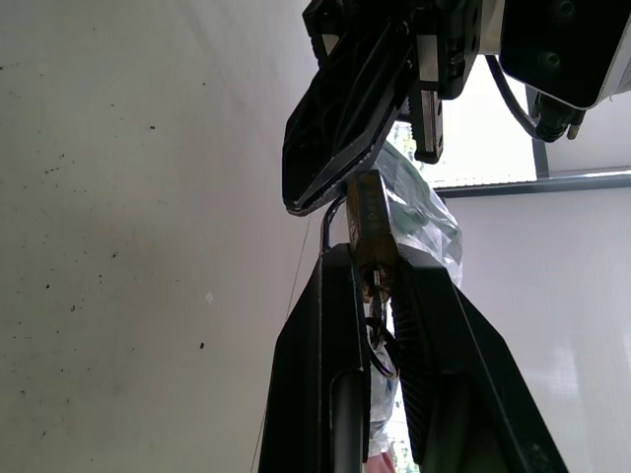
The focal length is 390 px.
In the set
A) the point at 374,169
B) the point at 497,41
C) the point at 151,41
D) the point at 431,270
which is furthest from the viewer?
the point at 151,41

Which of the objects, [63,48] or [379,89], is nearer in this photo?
[379,89]

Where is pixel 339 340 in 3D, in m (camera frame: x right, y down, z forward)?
(0.005, 0.017, 0.064)

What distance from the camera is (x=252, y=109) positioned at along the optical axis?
30.1cm

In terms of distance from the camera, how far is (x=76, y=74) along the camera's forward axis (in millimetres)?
155

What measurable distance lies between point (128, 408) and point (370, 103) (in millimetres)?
159

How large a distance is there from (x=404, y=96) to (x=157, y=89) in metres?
0.133

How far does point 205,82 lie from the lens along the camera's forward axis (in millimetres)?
241

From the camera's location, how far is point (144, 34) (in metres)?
0.192

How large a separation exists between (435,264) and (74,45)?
164 millimetres

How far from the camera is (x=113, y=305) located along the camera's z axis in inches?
6.49

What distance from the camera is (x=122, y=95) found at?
177 mm

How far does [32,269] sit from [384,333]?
0.123 meters

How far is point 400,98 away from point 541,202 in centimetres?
90.8

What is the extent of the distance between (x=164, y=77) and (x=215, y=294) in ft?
0.410

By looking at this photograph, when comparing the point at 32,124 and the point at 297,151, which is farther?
the point at 32,124

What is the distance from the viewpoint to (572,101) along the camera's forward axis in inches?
5.01

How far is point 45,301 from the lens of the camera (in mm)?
137

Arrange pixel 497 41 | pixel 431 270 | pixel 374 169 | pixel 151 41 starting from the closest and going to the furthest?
1. pixel 431 270
2. pixel 374 169
3. pixel 497 41
4. pixel 151 41

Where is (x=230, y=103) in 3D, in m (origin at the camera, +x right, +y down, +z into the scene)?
(-0.056, -0.092, 0.269)

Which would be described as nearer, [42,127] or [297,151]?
[297,151]

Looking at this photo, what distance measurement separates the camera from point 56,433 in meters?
0.137

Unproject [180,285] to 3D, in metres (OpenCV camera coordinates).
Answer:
(-0.070, 0.026, 0.207)
